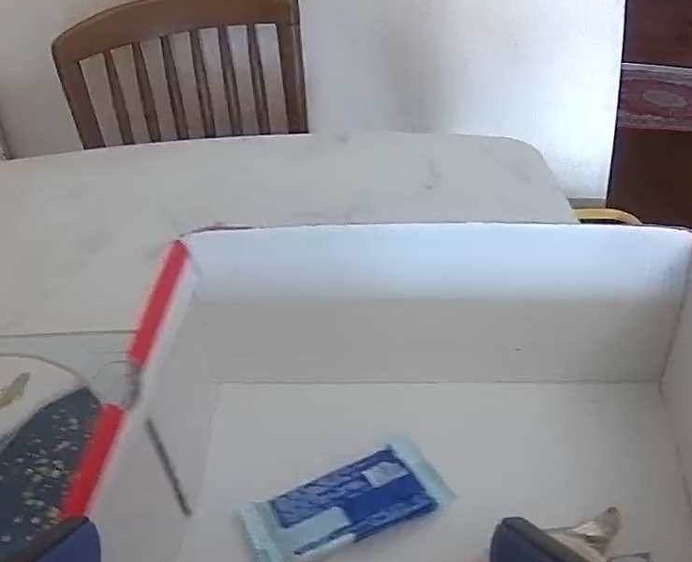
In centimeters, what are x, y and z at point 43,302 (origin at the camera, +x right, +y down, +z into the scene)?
(-23.6, 1.3, 51.3)

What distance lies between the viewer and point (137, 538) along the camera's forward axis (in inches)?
10.97

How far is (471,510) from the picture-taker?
0.339 metres

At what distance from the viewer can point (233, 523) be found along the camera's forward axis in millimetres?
341

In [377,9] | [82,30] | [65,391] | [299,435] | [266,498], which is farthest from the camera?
[377,9]

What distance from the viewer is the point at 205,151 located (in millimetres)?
690

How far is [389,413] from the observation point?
0.396 meters

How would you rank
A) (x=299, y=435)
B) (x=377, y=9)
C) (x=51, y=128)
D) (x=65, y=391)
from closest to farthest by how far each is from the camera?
(x=299, y=435) < (x=65, y=391) < (x=377, y=9) < (x=51, y=128)

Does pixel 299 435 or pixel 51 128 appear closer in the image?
pixel 299 435

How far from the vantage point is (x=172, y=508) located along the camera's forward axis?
32.4 cm

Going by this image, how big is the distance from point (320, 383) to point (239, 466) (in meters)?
0.075

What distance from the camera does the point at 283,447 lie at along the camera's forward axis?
0.381m

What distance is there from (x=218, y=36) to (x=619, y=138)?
160.9cm

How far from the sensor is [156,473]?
1.006 feet

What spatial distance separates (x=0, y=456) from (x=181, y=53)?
1029 millimetres

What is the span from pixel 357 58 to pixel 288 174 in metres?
0.747

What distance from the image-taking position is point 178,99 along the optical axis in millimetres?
1299

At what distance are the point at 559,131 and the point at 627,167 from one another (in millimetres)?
943

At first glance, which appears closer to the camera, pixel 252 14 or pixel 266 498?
pixel 266 498

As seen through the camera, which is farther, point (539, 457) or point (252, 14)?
point (252, 14)

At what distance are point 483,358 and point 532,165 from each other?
28.4 cm

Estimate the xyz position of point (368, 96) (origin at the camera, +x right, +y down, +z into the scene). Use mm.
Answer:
(47, -363, 1344)

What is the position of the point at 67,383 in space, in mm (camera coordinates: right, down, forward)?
(-187, 66, 439)
